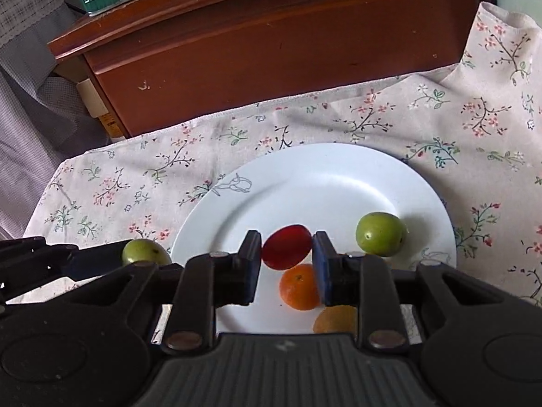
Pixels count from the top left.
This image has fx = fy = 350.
Question: Someone wants to drag the oval green fruit @ (380, 232) to the red fruit @ (288, 247). Do they drag it right or left in the picture?
Answer: left

Question: Which horizontal direction in the frame leads the orange @ (298, 291) to the oval green fruit @ (380, 232)?
Answer: right

Question: To be placed on the white plate @ (318, 186), does the orange @ (298, 291) have to go down or up in the frame?
Answer: up

Question: quick depth q: does the white plate @ (318, 186) need to go farther from the cam or closer to the cam to get to the red fruit @ (288, 247)?
Answer: closer

Question: Measured from the camera's view, what's the offset of the white plate @ (318, 186) from the oval green fruit @ (380, 232) in left/right, up/down and forward/back? Use cm. Use signs: + is left and up and forward.
Answer: 3.2, 2.3, 7.3

